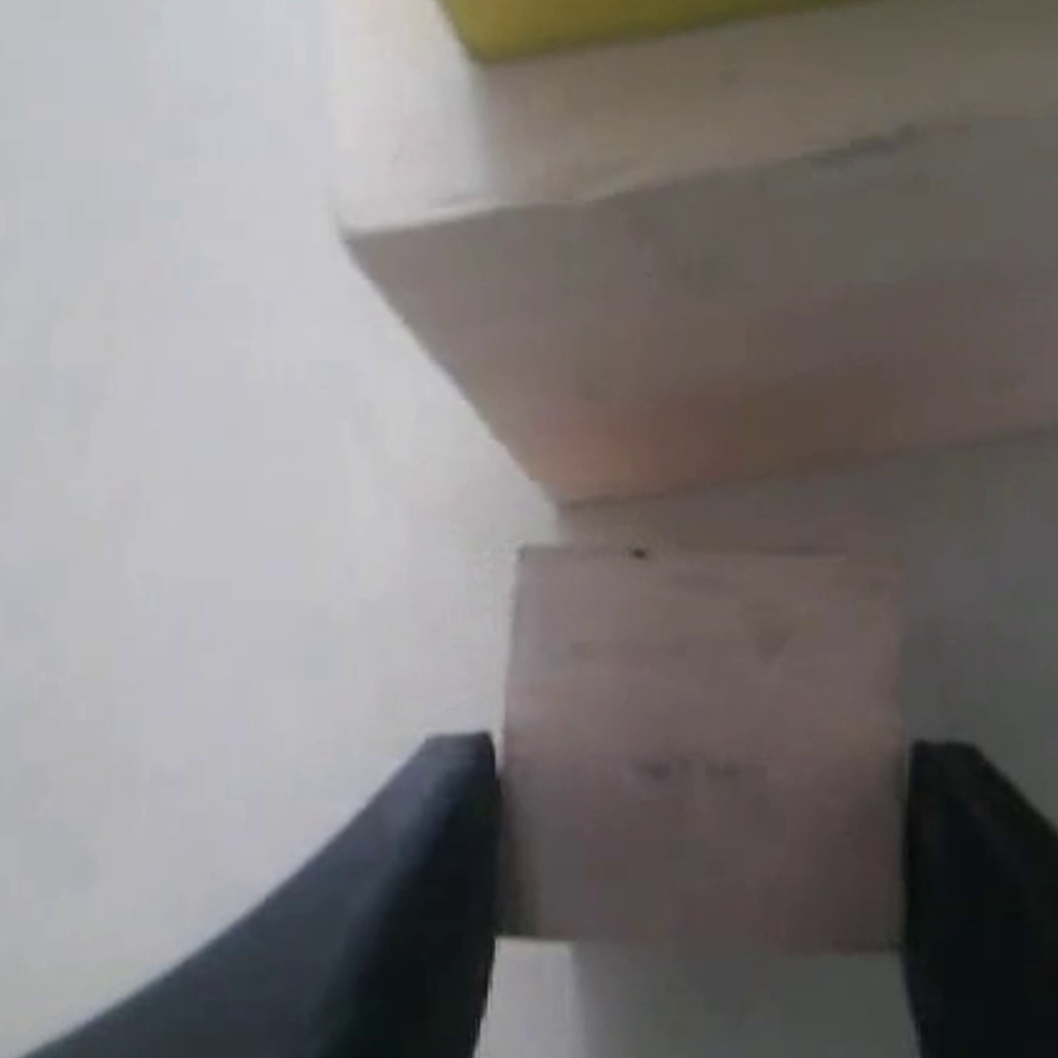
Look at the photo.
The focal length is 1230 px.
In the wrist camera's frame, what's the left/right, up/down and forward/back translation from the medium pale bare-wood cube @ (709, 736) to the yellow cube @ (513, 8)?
left 14 millimeters, up 58 millimeters and back 26 millimeters
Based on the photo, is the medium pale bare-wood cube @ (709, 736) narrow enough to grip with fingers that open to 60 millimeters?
yes
